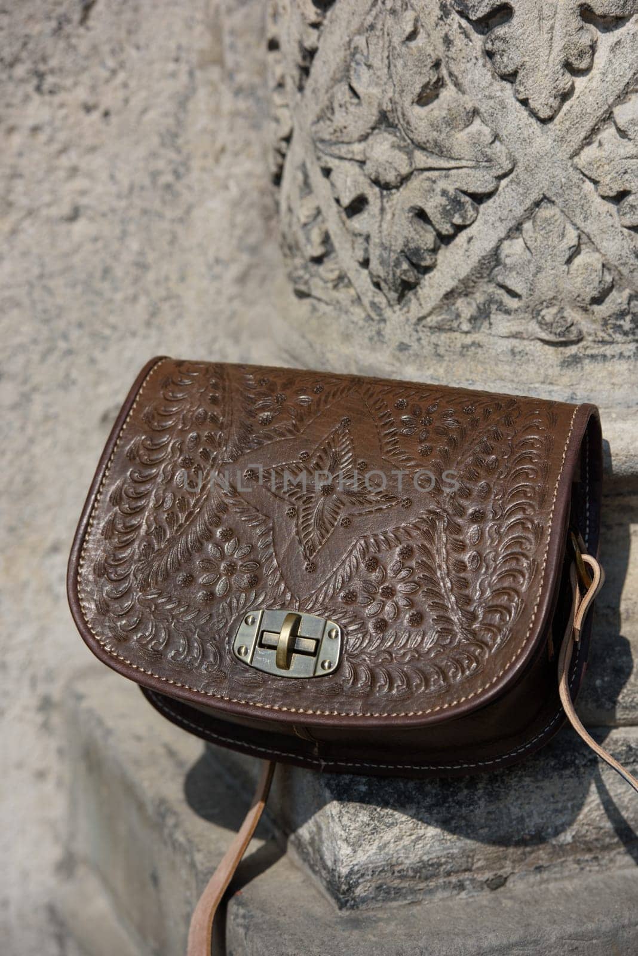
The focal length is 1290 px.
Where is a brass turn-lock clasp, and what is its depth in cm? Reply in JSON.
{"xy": [288, 643], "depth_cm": 59.3}
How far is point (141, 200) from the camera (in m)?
0.83
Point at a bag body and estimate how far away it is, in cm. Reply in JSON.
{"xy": [339, 565], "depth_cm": 60.9}
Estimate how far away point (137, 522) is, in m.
0.64
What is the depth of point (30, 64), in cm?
77.8
